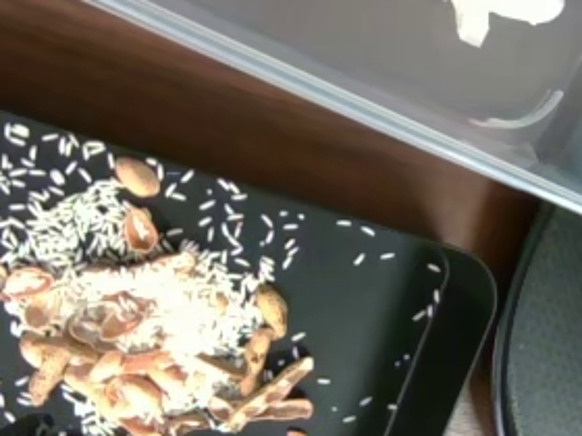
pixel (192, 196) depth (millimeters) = 309
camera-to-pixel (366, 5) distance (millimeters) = 294
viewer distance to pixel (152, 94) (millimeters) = 302
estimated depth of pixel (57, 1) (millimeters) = 291
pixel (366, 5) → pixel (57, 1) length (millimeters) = 128
